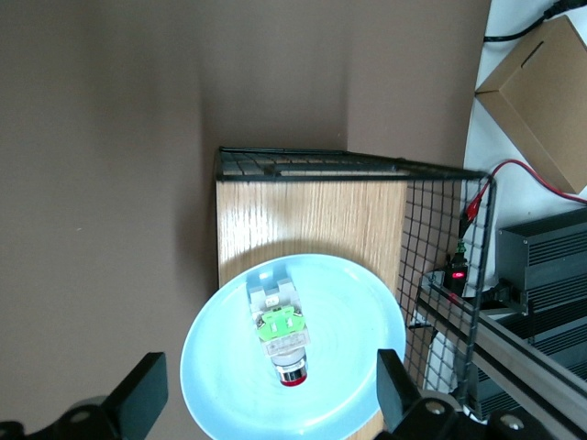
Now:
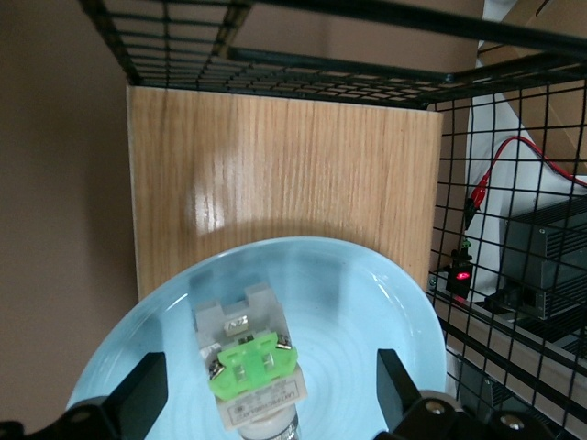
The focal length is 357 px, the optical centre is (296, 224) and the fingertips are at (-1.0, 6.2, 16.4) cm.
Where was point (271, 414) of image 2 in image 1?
[290, 351]
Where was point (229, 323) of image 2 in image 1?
[268, 300]
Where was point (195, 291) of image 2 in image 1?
[250, 282]
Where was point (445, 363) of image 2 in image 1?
[405, 336]
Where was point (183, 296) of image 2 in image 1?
[244, 284]
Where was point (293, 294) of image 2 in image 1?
[306, 285]
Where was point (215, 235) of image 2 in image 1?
[262, 250]
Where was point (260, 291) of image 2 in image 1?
[286, 283]
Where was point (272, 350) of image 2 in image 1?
[291, 316]
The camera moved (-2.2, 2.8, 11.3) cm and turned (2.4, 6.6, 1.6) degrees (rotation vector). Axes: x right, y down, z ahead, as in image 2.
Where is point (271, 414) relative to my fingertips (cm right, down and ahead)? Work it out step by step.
Same point in image 1: (290, 351)
Lens distortion: small
Corrected for the turn = (290, 351) rotated by (-2.4, -6.6, -1.6) degrees = (252, 370)
Shift in y = 370 - 414 = -44 px
Pixels from centre = 370 - 224 = 146 px
Depth = (focal length · move down - pixels from centre · move ahead) / shift = (357 · 2.8 - 146 · 11.3) / (-44) = (999.6 - 1649.8) / (-44) = -650.2 / (-44) = 14.8 cm
Right of the camera = (x - centre x) · depth / focal length = (271 - 296) · 14.8 / 357 = -1.0 cm
Down from the camera = (y - centre y) · depth / focal length = (414 - 224) · 14.8 / 357 = 7.9 cm
Offset = (right, down, depth) - fingertips = (-1.0, 7.9, 14.8) - (-1.0, 6.2, 16.4) = (0.0, 1.7, -1.6) cm
Between the fingers? maybe
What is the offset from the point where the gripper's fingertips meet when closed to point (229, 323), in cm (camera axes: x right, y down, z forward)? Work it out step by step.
Same point in image 1: (268, 300)
Lens distortion: small
Corrected for the turn = (268, 300) rotated by (-2.4, -6.6, -1.6) degrees = (228, 318)
Shift in y = 318 - 323 = -5 px, too small to triangulate
Estimated depth ≈ 14.6 cm
Right of the camera = (x - centre x) · depth / focal length = (229 - 296) · 14.6 / 357 = -2.7 cm
Down from the camera = (y - centre y) · depth / focal length = (323 - 224) · 14.6 / 357 = 4.0 cm
Offset = (right, down, depth) - fingertips = (-2.7, 4.0, 14.6) - (-1.0, 6.2, 16.4) = (-1.7, -2.2, -1.8) cm
Between the fingers? no
